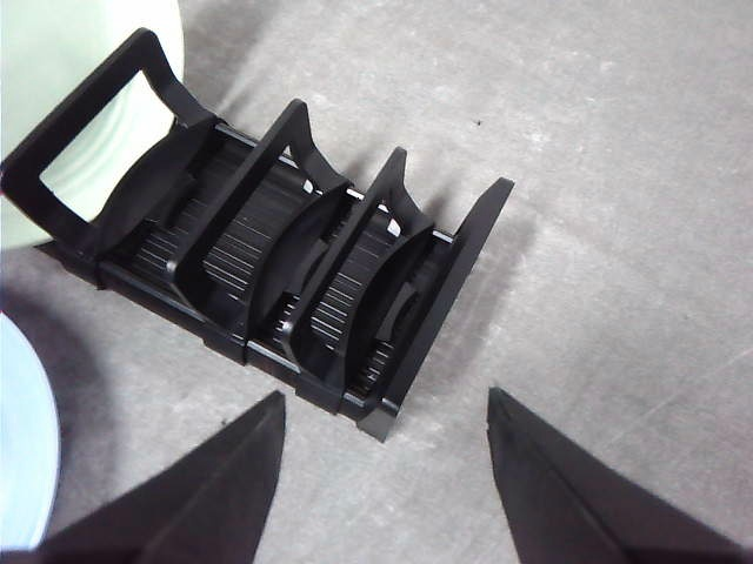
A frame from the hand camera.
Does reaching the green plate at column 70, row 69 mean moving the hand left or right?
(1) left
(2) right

1

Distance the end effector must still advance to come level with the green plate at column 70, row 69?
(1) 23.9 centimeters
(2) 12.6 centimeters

1

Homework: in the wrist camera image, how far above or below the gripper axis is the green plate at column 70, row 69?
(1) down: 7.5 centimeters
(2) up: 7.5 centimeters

2

